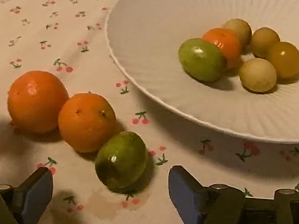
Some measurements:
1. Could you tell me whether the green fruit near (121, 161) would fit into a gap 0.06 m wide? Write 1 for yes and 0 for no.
1
